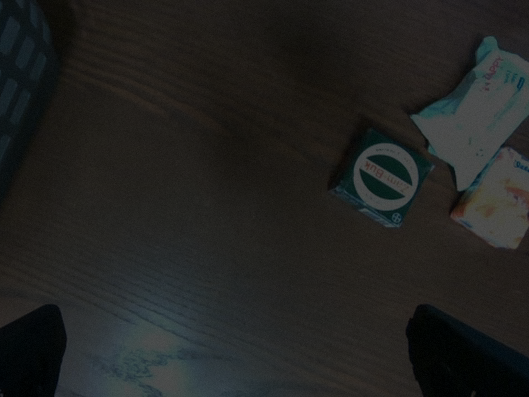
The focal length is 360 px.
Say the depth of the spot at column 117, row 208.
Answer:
300 mm
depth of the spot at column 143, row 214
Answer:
303 mm
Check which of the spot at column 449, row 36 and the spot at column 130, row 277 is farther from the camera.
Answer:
The spot at column 449, row 36
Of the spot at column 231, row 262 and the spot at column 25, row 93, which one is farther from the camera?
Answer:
The spot at column 231, row 262
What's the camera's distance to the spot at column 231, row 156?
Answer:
317 mm
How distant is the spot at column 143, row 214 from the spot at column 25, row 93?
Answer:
128 mm
